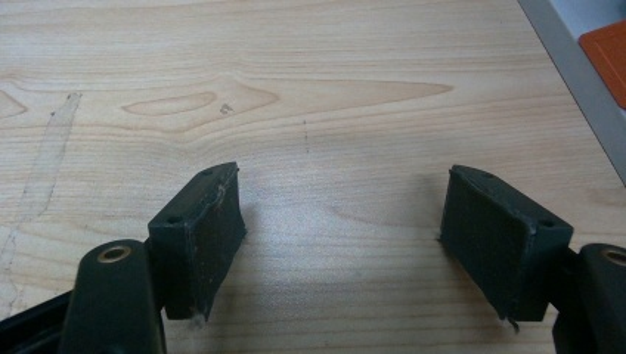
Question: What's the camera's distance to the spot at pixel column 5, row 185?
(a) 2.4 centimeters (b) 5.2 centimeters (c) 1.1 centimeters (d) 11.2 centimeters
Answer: d

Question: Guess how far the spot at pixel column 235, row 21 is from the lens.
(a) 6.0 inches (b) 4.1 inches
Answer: a

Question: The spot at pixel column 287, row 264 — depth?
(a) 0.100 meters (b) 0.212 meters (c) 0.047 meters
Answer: a

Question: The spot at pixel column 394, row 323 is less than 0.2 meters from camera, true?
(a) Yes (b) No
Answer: a

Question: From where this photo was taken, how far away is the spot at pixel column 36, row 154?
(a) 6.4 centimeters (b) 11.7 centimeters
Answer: b

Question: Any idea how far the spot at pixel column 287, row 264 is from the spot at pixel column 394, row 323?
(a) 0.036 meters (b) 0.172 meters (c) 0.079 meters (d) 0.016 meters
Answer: a

